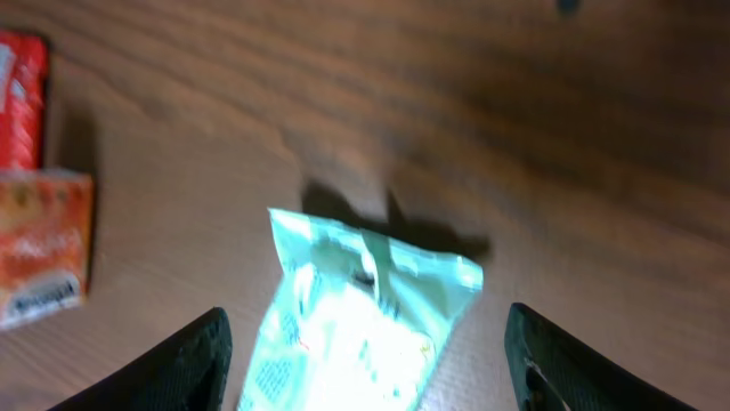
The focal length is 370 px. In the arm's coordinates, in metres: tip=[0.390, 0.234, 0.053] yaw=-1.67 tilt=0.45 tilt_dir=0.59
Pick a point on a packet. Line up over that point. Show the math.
Packet: at (373, 298)
Spot straight below the gripper: (393, 293)
Error right in the image ≈ -0.007 m
Error up in the image ≈ -0.002 m
Image right, in the arm's axes = (cos(yaw), sin(yaw)) = (cos(-1.67), sin(-1.67)) = (-0.099, -0.995)
Image up, in the arm's axes = (-sin(yaw), cos(yaw)) = (0.995, -0.099)
Move = error right × image right + error up × image up = -0.007 × (-0.099, -0.995) + (-0.002) × (0.995, -0.099) = (-0.001, 0.007) m
Target = tip + move = (0.390, 0.234) + (-0.001, 0.007) = (0.389, 0.241) m
Distance to move = √((-0.001)² + 0.007²) = 0.007 m
Lined up already (within 0.02 m)? 0.007 < 0.02, so yes
